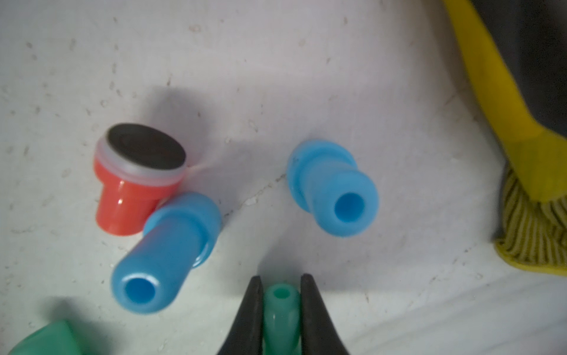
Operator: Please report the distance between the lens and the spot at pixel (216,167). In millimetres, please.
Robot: 84 millimetres or so.
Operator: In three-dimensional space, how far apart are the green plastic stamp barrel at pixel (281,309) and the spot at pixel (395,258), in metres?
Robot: Straight line: 0.06 metres.
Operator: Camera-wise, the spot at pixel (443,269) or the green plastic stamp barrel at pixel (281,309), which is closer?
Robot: It looks like the green plastic stamp barrel at pixel (281,309) is nearer.
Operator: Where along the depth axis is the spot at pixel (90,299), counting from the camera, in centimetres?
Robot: About 9 centimetres.
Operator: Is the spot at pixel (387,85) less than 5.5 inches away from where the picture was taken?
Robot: Yes
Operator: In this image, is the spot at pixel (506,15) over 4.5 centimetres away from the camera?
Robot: Yes
